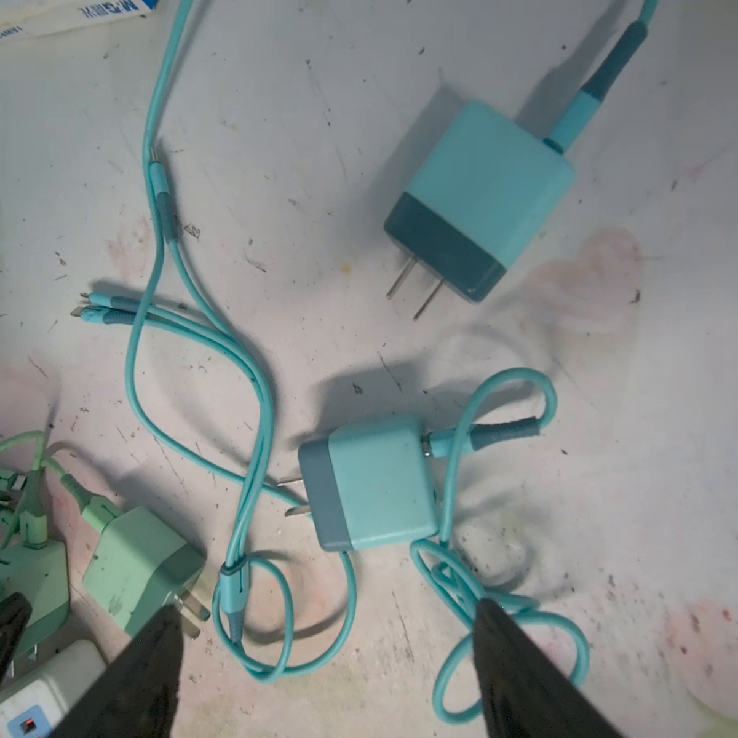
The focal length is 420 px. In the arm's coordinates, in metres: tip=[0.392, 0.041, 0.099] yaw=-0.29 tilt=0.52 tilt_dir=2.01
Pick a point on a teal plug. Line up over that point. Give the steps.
Teal plug: pixel (379, 483)
Where the gripper would land: (375, 520)
Error right in the image ≈ 0.001 m
Error up in the image ≈ 0.013 m
Image right, in the arm's axes = (cos(yaw), sin(yaw)) = (cos(-0.29), sin(-0.29)) = (0.958, -0.286)
Image up, in the arm's axes = (-sin(yaw), cos(yaw)) = (0.286, 0.958)
Move = error right · image right + error up · image up = 0.001 · (0.958, -0.286) + 0.013 · (0.286, 0.958) = (0.005, 0.012) m
New position = tip + move = (0.392, 0.041) + (0.005, 0.012) = (0.397, 0.053) m
Distance to move = √(0.005² + 0.012²) = 0.013 m
Lined up already (within 0.02 m)? 0.013 < 0.02, so yes
